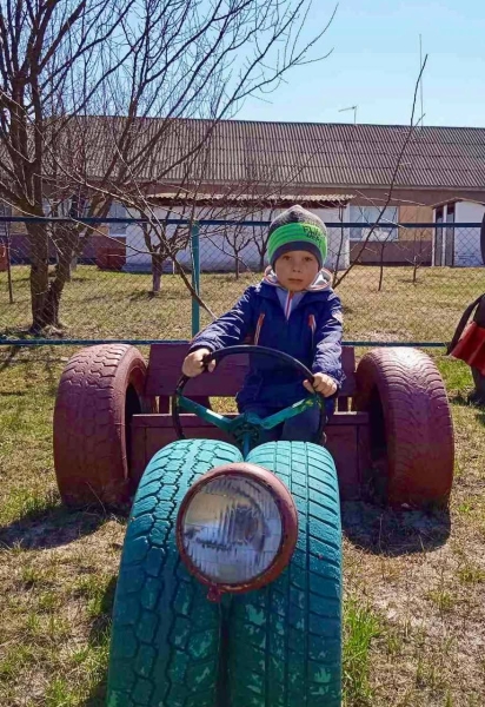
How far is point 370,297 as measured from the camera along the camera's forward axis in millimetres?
13742

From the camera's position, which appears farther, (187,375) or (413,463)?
(413,463)

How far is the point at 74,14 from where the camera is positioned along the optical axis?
24.8 feet

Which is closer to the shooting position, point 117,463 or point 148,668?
point 148,668

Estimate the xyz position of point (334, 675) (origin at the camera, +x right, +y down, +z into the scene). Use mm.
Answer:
(201, 700, 1724)

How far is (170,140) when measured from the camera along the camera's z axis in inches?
367

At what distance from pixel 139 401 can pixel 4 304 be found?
8.87 meters

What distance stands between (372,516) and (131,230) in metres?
17.9

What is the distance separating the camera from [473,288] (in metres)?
15.1

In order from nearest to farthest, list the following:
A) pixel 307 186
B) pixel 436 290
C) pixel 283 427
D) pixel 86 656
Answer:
pixel 86 656 < pixel 283 427 < pixel 436 290 < pixel 307 186

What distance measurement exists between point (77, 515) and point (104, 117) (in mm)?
5769

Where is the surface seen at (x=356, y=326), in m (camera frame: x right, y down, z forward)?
(1.43, -0.33, 10.02)

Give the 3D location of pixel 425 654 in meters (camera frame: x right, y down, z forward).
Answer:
(0.56, 0.91, 2.41)

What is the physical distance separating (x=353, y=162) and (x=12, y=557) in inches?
1111

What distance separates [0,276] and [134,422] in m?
15.6

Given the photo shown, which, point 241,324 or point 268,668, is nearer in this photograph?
point 268,668

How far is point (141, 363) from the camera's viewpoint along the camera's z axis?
4047mm

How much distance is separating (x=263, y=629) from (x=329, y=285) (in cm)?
193

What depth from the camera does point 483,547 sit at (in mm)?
3227

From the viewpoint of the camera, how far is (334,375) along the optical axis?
2.93 meters

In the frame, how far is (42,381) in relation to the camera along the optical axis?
22.6 feet

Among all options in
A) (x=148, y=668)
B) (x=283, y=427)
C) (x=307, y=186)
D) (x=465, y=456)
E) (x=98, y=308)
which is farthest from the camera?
(x=307, y=186)

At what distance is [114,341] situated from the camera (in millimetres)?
7719
